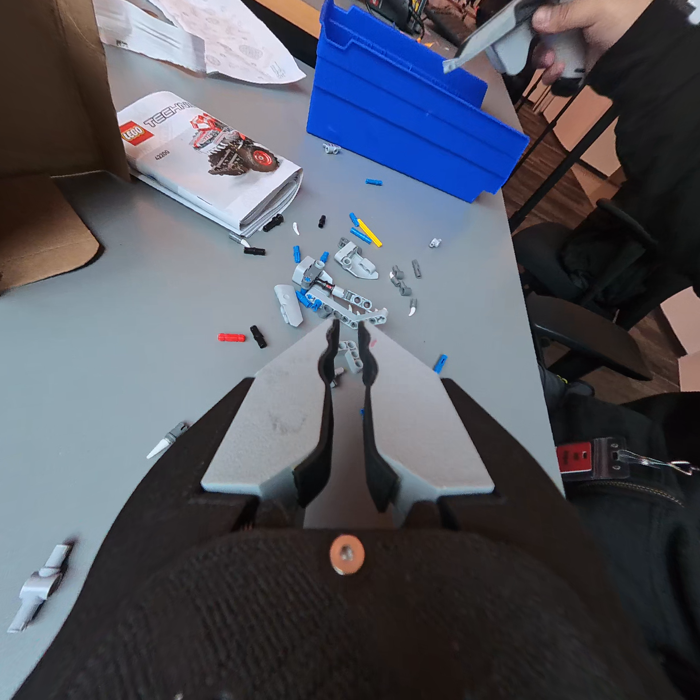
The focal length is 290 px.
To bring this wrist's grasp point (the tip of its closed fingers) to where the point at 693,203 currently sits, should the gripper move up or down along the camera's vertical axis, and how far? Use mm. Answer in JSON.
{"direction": "up", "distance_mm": 146}

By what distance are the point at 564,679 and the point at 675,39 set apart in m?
0.526

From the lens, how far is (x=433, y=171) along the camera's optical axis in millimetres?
414

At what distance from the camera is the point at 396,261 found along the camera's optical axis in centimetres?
30.2

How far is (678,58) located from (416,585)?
1.720 feet

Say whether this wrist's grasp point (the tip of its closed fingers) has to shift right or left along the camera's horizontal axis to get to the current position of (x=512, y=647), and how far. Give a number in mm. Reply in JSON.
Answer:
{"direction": "right", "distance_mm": 23}

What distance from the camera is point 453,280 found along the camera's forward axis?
0.322 meters

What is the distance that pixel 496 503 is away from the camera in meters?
0.061

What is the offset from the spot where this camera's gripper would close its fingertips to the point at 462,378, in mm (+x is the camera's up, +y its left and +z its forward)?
(-39, -94, 94)

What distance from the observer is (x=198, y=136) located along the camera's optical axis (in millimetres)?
244

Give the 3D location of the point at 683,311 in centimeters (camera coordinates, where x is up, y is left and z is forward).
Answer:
(29.9, -262.2, 230.7)

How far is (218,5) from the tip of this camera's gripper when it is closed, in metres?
0.643

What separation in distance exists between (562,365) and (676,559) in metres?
0.381

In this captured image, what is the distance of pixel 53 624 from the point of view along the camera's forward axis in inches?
4.09

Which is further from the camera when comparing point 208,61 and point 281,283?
point 208,61

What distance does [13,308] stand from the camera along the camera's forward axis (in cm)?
15.2

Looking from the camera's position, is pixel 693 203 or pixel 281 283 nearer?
pixel 281 283

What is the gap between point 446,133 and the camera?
0.372 meters

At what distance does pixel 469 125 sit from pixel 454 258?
0.558 feet

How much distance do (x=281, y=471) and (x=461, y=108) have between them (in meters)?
0.446

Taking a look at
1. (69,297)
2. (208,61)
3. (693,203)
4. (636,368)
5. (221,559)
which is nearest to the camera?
(221,559)

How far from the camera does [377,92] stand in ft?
1.114

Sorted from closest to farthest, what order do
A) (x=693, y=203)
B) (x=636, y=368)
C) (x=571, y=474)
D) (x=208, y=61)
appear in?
(x=571, y=474), (x=693, y=203), (x=208, y=61), (x=636, y=368)

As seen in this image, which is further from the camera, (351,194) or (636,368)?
(636,368)

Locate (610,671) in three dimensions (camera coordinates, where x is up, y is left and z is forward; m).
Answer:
(-0.043, -0.035, 0.039)

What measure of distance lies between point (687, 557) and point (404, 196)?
1.413 ft

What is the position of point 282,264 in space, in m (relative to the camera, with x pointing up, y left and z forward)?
(0.070, 0.055, 0.240)
